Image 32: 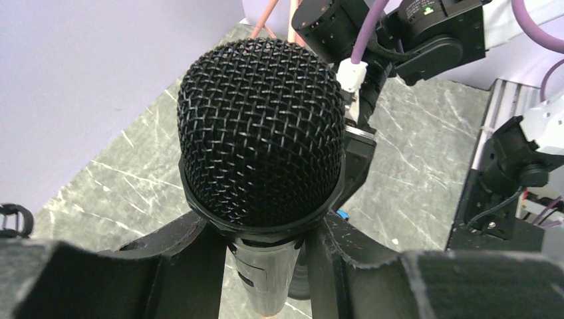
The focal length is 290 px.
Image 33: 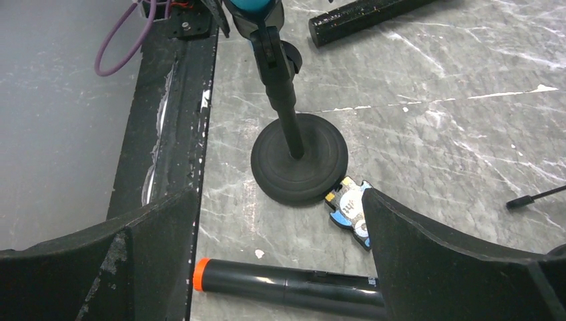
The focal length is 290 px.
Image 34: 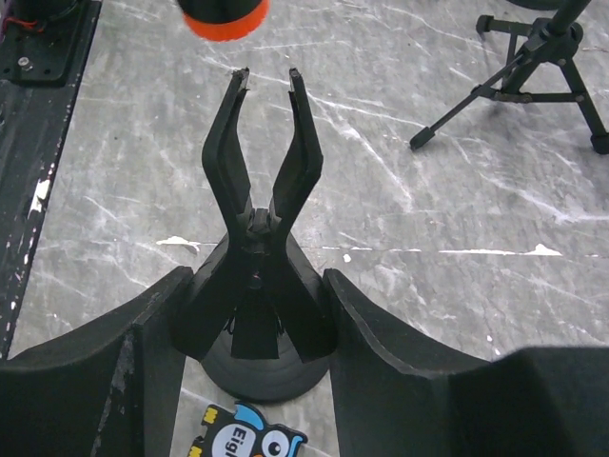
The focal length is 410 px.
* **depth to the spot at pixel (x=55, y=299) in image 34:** 30.8 centimetres
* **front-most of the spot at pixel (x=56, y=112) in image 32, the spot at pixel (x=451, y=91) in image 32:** the spot at pixel (x=56, y=112) in image 32
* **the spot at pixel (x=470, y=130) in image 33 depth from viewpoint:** 33.6 centimetres
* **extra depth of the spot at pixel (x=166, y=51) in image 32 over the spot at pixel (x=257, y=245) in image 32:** 61.0 centimetres
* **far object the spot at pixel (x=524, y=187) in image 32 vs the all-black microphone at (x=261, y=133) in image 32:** the spot at pixel (x=524, y=187) in image 32
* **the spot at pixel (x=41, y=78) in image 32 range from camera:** 50.9 centimetres
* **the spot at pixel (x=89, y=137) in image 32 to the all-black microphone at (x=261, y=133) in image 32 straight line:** 69.1 centimetres
